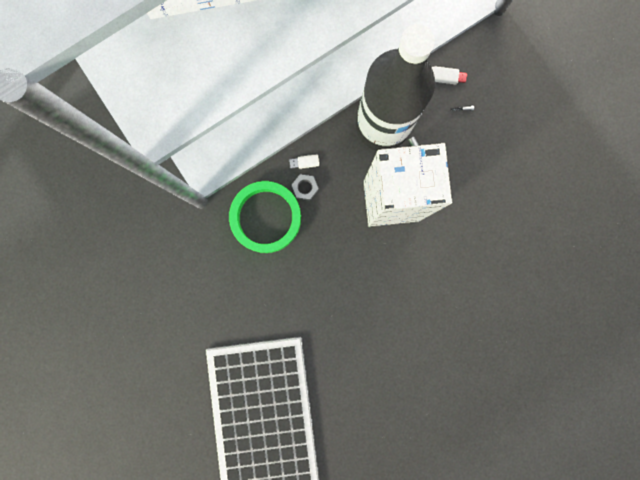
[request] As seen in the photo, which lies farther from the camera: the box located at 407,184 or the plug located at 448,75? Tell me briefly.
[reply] The plug.
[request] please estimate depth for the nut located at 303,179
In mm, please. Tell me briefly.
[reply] I'd say 810 mm.
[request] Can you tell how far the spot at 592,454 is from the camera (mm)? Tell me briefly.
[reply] Looks like 804 mm.
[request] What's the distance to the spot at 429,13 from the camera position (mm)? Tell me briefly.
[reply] 827 mm or so.
